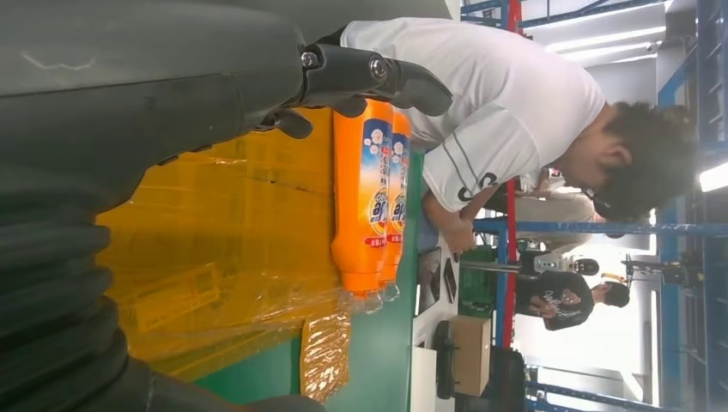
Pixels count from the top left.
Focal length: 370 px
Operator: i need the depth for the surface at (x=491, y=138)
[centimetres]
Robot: That's 70.7 centimetres.
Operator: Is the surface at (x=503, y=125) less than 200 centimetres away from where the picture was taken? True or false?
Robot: true
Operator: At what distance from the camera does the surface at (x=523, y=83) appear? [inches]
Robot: It's about 27.5 inches away.
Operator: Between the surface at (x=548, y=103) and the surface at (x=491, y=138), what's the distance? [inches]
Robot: I get 5.1 inches.
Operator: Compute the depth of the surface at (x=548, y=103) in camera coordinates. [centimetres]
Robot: Depth: 70.6 centimetres.
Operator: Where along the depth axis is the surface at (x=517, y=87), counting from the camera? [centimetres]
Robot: I'd say 69.8 centimetres.
